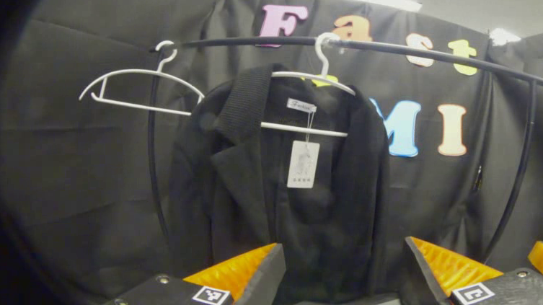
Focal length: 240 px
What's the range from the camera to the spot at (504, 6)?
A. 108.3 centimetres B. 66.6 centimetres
A.
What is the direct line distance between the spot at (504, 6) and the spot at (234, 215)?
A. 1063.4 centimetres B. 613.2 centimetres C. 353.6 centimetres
C.
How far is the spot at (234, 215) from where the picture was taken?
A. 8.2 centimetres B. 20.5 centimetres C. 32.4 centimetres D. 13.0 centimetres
C.
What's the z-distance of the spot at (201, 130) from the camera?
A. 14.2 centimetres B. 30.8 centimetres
B.
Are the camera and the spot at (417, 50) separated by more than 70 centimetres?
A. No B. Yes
A.
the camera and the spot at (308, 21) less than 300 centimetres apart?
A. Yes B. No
A.
